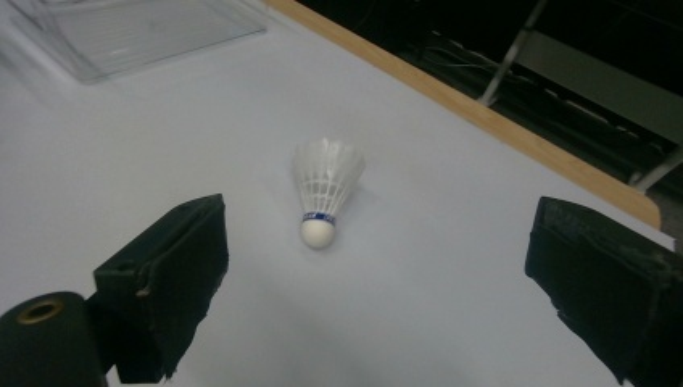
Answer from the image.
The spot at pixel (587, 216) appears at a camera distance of 7.5 cm.
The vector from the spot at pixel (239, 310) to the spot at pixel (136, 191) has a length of 13.2 cm.
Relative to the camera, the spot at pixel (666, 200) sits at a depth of 151.4 cm.
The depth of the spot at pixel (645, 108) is 134.6 cm.
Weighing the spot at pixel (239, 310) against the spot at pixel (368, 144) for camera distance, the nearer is the spot at pixel (239, 310).
